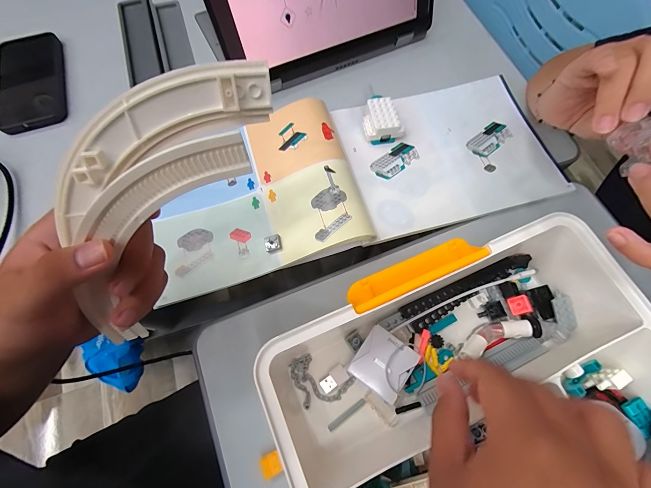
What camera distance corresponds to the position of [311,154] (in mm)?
337

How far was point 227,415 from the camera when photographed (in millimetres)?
280

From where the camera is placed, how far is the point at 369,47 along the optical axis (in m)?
0.427

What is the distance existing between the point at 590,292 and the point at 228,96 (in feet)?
1.089

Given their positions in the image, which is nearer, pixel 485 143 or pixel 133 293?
pixel 133 293

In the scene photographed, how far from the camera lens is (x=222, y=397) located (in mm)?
286

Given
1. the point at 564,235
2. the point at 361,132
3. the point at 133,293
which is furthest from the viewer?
the point at 361,132

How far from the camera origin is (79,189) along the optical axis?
0.157 metres

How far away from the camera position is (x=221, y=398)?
0.936 ft

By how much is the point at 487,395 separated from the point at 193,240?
0.298 m

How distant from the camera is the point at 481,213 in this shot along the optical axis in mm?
351

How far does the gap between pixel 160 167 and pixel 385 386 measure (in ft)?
0.786

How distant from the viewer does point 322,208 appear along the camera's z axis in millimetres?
314

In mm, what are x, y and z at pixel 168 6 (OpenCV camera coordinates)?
(-248, -375, 478)

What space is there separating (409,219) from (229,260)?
0.669 ft

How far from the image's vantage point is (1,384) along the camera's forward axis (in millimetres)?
229

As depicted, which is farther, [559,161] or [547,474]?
[559,161]

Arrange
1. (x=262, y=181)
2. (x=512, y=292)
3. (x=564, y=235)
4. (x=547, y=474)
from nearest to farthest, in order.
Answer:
(x=547, y=474) → (x=564, y=235) → (x=512, y=292) → (x=262, y=181)

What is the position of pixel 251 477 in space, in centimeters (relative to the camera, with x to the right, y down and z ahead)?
(-6.6, 21.0, 27.2)

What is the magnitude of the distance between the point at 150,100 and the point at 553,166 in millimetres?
434

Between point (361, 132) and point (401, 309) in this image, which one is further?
point (361, 132)

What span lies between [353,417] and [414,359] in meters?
0.076

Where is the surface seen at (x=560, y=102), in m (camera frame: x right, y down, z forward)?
(0.204, -0.122, 0.263)
